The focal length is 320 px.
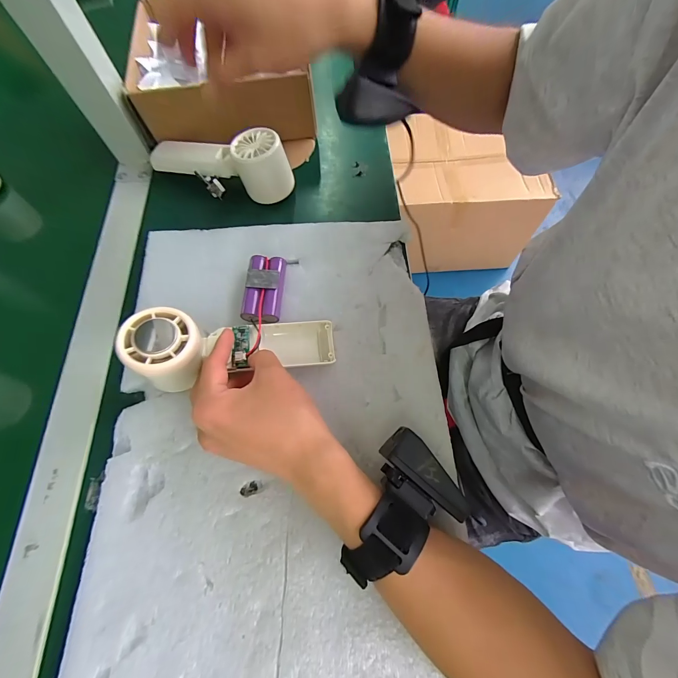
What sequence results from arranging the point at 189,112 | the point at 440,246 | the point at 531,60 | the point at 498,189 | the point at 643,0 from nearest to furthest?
the point at 643,0
the point at 531,60
the point at 189,112
the point at 498,189
the point at 440,246

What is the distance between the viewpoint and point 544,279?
0.288 metres

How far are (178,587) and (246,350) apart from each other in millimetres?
178

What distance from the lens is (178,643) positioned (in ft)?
0.701

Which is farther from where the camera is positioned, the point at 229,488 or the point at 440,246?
the point at 440,246

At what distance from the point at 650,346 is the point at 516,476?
0.848 feet

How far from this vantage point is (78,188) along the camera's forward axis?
3.512 feet

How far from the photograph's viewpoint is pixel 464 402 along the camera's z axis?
0.445 m

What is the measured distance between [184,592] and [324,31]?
418 mm

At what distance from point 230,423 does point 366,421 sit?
11.5 cm

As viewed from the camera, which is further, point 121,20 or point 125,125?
point 121,20

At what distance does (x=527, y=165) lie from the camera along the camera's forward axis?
33.7 centimetres

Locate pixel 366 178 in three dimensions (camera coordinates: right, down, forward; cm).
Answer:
(3.5, -19.6, 40.0)

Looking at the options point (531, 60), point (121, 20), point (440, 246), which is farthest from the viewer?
point (440, 246)

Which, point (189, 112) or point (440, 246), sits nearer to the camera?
point (189, 112)

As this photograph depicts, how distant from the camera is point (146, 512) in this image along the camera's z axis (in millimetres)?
251

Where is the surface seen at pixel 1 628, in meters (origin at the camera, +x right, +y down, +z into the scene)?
(-0.239, 0.206, 0.233)

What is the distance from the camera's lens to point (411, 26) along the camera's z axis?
248 mm

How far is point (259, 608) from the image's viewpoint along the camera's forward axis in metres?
0.221

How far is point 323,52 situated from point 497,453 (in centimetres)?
44.8

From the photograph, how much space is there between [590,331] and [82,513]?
41.3 centimetres

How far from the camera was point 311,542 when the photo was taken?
23.4 cm

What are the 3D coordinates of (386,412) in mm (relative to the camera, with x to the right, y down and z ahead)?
(42, 64, 273)
